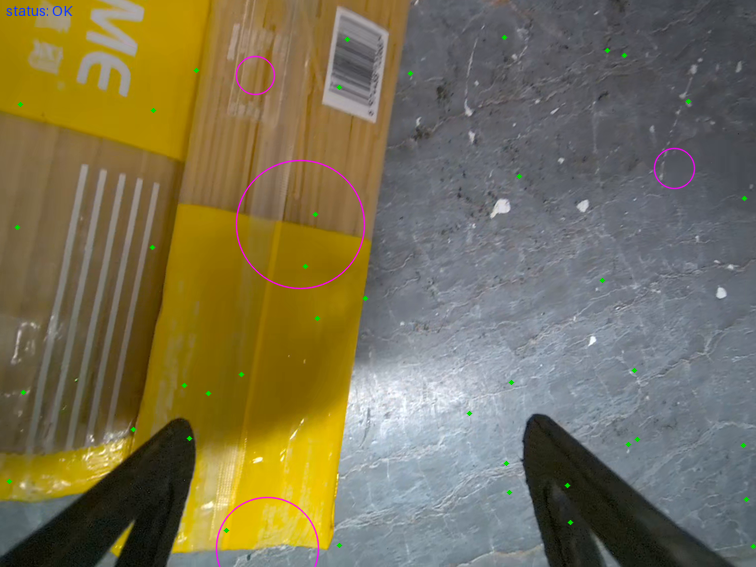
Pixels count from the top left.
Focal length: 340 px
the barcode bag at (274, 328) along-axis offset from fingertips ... 43 millimetres
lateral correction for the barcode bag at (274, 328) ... left
